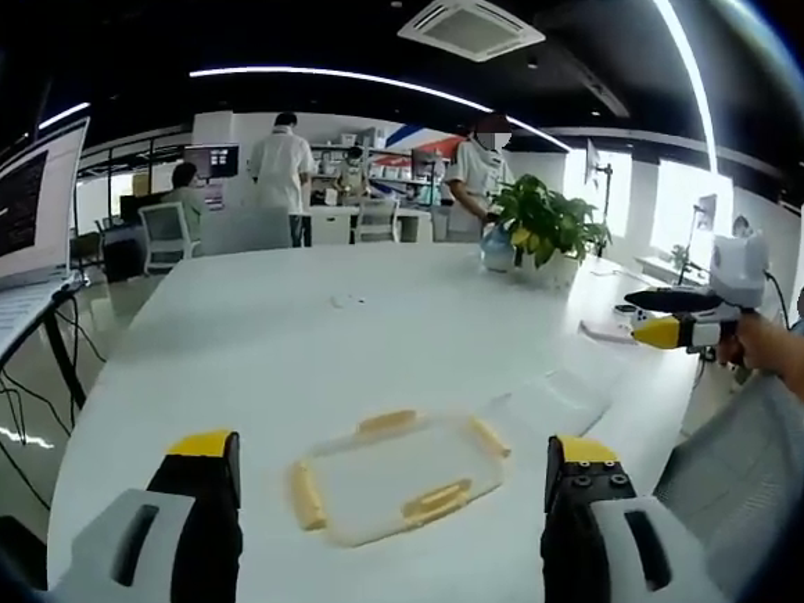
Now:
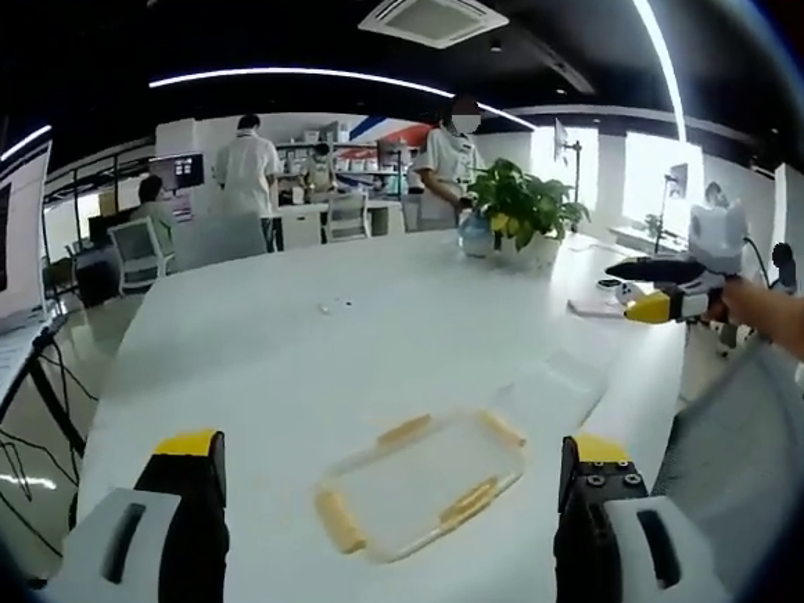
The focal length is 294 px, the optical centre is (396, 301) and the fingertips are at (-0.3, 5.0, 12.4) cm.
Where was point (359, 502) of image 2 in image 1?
[330, 483]
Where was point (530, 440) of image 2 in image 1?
[514, 452]
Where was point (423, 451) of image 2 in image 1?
[403, 445]
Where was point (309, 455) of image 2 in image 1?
[293, 434]
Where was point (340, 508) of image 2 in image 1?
[308, 485]
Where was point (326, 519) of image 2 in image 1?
[293, 494]
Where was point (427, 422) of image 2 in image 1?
[412, 418]
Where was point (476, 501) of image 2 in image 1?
[443, 501]
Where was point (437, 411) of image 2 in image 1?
[425, 409]
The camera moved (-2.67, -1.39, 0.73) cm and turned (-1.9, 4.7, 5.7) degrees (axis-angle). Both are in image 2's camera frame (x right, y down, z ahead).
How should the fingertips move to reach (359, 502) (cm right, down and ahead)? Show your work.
In image 1: (330, 483)
Lens distortion: large, but it has little effect on this depth
With the camera's turn undone = (330, 483) rotated by (1.9, -4.7, -5.7) degrees = (324, 480)
Parallax in x = 324 - 359 = -35 px
Pixels from centre = 324 - 396 = -72 px
Depth = (focal length · move right - pixels from centre · move ahead) / parallax = (294 · (-2.67) - (-72) · 0.73) / (-35) = (-784.98 - (-52.56)) / (-35) = -732.42 / (-35) = 20.9 cm
Right of the camera ≈ -3.2 cm
Down from the camera ≈ 17.4 cm
From the fingertips = (right, down, depth) - fingertips = (-3.2, 17.4, 20.9) - (-0.3, 5.0, 12.4) = (-2.9, 12.4, 8.5) cm
Would the fingertips close on that exact spot? no
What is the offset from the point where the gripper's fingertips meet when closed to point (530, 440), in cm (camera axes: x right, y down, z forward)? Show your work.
In image 1: (514, 452)
Lens distortion: large, but it has little effect on this depth
With the camera's turn undone = (514, 452) rotated by (1.9, -4.7, -5.7) degrees = (498, 425)
Parallax in x = 498 - 530 = -32 px
Pixels from centre = 498 - 396 = 102 px
Depth = (focal length · move right - pixels from centre · move ahead) / parallax = (294 · (-2.67) - 102 · 0.73) / (-32) = (-784.98 - 74.46) / (-32) = -859.44 / (-32) = 26.9 cm
Right of the camera ≈ 14.5 cm
Down from the camera ≈ 15.1 cm
From the fingertips = (right, down, depth) - fingertips = (14.5, 15.1, 26.9) - (-0.3, 5.0, 12.4) = (14.8, 10.1, 14.5) cm
Would the fingertips close on that exact spot? no
